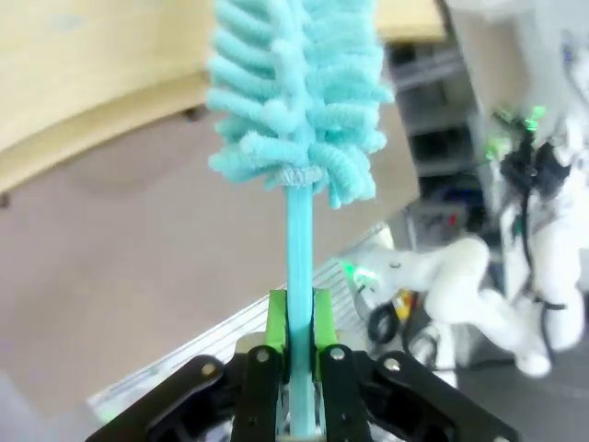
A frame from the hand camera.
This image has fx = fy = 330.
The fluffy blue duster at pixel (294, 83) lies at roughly 10.6 centimetres from the camera.
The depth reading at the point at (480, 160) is 164.0 centimetres.
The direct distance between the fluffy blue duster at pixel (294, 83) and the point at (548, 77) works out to 330.9 centimetres.
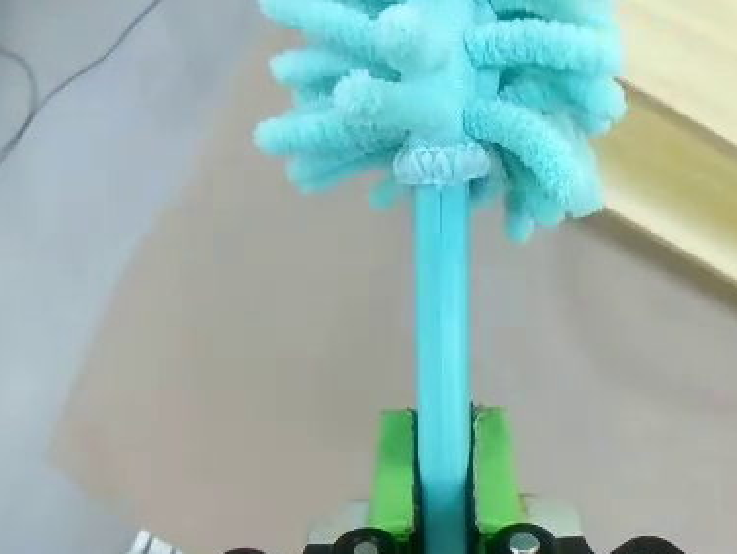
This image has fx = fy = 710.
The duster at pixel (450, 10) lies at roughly 10.9 centimetres from the camera.
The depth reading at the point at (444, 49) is 10.9 centimetres.
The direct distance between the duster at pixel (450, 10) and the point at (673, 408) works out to 54.4 centimetres.
